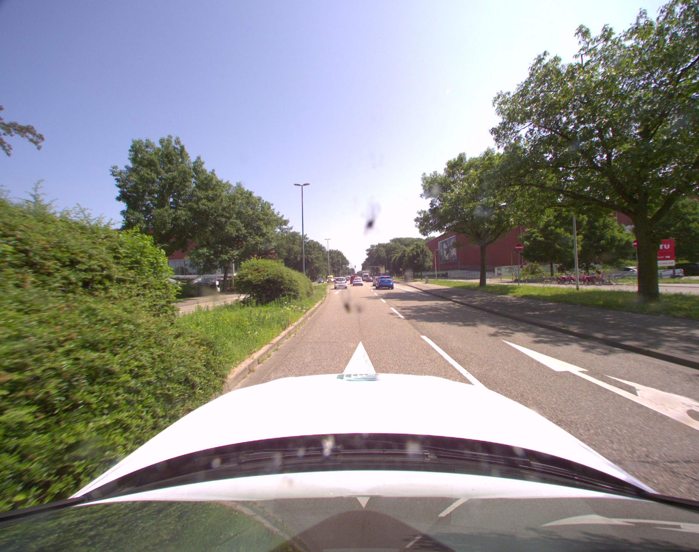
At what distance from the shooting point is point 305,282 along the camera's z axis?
1448cm

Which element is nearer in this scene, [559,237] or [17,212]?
[17,212]

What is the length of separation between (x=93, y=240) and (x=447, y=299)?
1606 cm

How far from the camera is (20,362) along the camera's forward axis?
1515 mm

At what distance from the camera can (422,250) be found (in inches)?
2118

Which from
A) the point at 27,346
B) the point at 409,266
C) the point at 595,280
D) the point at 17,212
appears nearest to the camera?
the point at 27,346

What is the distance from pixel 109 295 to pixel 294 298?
30.6 feet

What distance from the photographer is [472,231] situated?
64.1 feet

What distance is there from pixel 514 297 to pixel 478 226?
5.74 metres

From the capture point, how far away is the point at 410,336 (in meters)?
6.52

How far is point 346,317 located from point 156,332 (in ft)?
24.1

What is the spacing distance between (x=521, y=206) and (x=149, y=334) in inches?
628

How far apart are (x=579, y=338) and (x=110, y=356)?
325 inches

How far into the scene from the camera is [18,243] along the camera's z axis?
2.16m

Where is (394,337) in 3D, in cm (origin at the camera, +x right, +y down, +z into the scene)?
(100, 154, 651)

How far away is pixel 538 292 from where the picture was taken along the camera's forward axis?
46.7 feet

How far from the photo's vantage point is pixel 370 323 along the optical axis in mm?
8357

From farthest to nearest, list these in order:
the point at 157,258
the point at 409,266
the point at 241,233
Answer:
1. the point at 409,266
2. the point at 241,233
3. the point at 157,258

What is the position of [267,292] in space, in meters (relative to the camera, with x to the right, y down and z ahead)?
(-3.60, 0.74, 10.87)

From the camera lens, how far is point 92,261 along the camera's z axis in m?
2.80

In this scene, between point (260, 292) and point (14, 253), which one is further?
point (260, 292)

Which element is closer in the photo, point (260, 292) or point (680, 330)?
point (680, 330)

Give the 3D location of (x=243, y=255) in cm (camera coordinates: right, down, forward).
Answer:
(-1716, -290, 4051)
